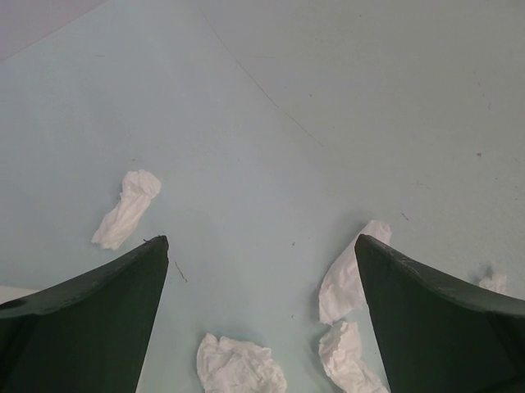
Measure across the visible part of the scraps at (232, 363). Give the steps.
Real size ~ 7.9 cm
Opposite edges: (196, 363), (276, 363)
Size in pixels = 276 - 196 = 80 px
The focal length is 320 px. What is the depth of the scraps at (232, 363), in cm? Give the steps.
Depth = focal length * real size / size in pixels = 320 * 7.9 / 80 = 31.6 cm
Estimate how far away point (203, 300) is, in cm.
32.7
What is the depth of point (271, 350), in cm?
30.7
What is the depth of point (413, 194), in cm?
32.8
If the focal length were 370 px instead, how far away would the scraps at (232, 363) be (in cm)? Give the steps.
Depth = focal length * real size / size in pixels = 370 * 7.9 / 80 = 36.5 cm
